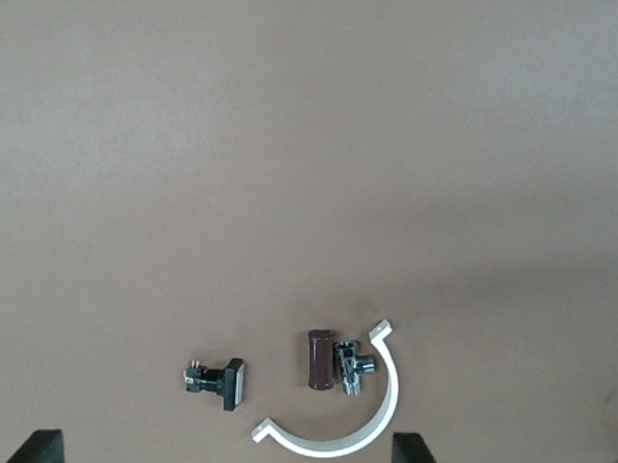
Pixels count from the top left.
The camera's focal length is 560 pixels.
Tell me the distance from the viewpoint to the point at column 597, row 265.
63 centimetres.
The point at column 376, row 5 — depth?
58 centimetres.
Tell me how far into the scene the point at column 250, row 425 sits, measured from the camera.
63 centimetres.
I want to know how far the point at column 363, row 142 is from the camera.
59 centimetres.
